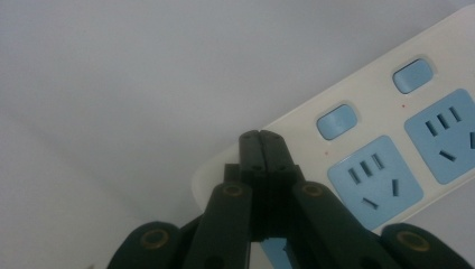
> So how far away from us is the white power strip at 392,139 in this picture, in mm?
112 mm.
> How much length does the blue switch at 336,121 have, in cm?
2.0 cm.
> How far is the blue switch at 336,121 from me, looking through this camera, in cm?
11.3 cm.
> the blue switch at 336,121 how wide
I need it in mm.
11 mm.
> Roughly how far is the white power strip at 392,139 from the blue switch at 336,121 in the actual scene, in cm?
2.7 cm.
